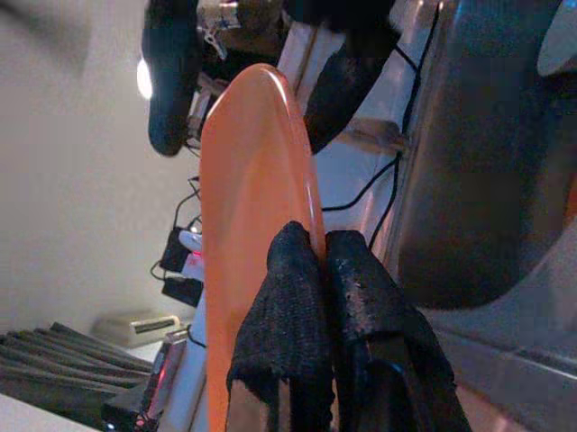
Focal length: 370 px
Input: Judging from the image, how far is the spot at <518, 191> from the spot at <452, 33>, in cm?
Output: The direct distance between the spot at <518, 191> and the spot at <452, 33> works out to 23.5 cm.
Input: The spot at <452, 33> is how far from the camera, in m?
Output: Along the camera's viewing axis, the spot at <452, 33> is 0.496 m out.
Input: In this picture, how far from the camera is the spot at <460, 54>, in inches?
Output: The estimated depth of the spot at <460, 54> from the camera is 19.3 in.
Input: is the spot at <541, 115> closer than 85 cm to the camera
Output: Yep.
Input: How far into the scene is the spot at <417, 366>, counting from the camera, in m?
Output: Looking through the camera, the spot at <417, 366> is about 0.061 m away.
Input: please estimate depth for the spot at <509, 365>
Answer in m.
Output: The range from the camera to the spot at <509, 365> is 0.131 m.
